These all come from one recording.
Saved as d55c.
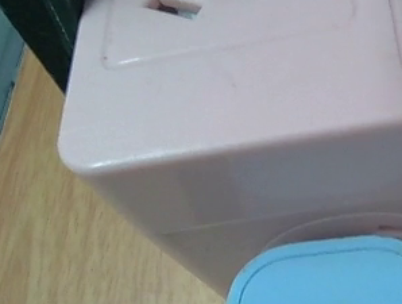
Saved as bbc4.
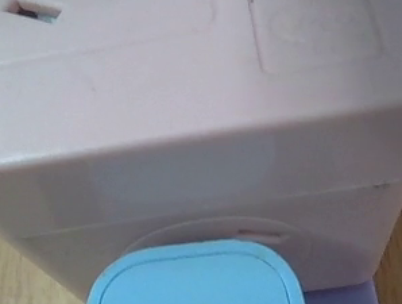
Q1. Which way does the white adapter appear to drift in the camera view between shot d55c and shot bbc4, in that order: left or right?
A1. left

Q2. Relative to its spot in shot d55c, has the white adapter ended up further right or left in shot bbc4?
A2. left

